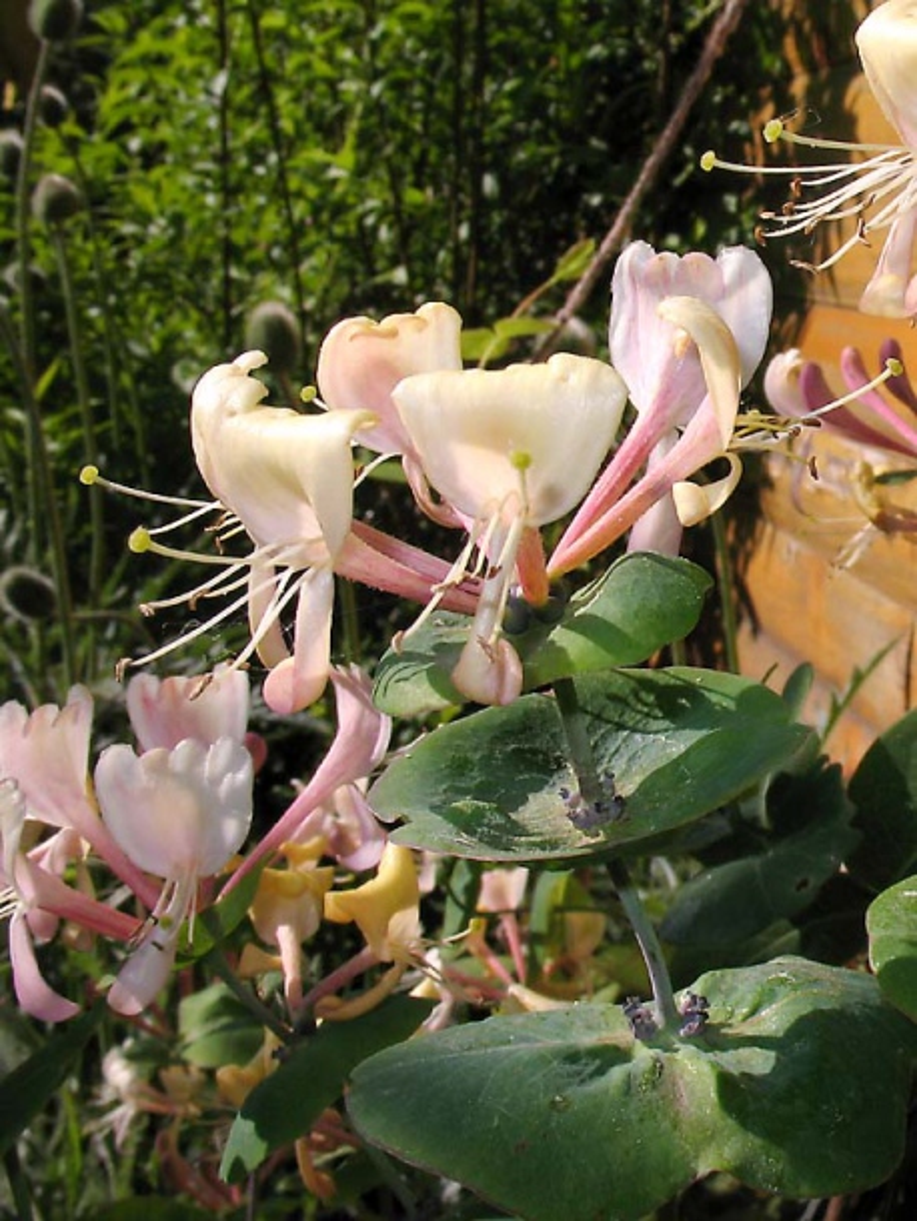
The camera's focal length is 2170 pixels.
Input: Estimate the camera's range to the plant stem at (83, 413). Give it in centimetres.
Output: About 61.0 cm from the camera.
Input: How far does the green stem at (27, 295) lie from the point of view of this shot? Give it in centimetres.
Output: Maybe 58.4 cm.
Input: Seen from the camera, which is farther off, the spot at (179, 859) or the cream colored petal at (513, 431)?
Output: The spot at (179, 859) is farther.
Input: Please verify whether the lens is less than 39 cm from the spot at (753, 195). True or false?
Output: False.
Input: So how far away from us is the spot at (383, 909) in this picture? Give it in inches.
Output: Approximately 13.0 in.
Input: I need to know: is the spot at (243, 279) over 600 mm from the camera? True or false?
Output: True.
